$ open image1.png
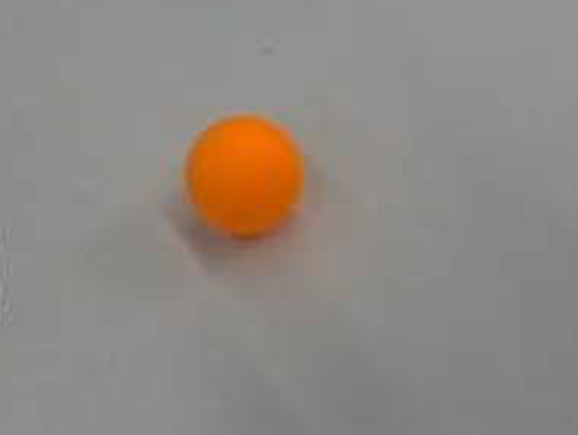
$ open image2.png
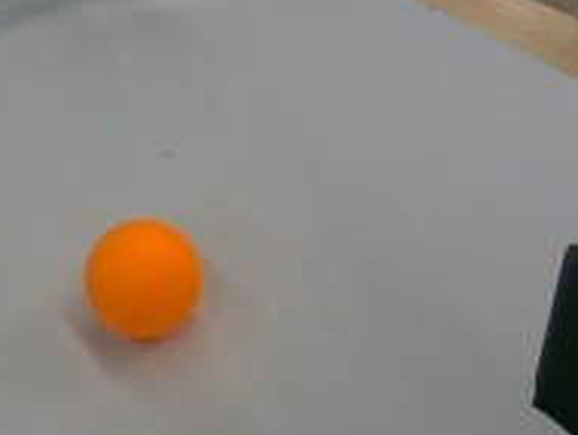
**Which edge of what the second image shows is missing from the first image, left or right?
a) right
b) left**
a) right

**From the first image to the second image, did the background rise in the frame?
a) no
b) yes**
a) no

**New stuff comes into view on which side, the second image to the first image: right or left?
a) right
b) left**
b) left

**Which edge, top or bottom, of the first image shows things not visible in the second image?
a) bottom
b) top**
a) bottom

